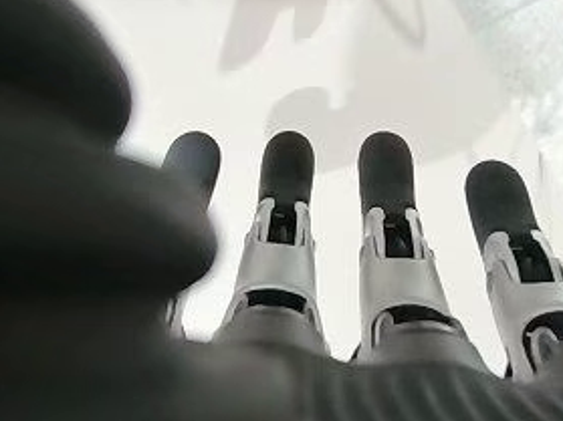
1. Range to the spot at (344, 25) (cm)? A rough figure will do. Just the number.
29
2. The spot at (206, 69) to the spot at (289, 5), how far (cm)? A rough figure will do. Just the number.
8
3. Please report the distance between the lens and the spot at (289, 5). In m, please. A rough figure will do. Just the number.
0.25
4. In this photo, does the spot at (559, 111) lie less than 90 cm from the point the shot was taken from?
yes
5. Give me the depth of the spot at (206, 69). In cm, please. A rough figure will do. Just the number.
19
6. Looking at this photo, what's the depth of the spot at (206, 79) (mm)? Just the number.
190
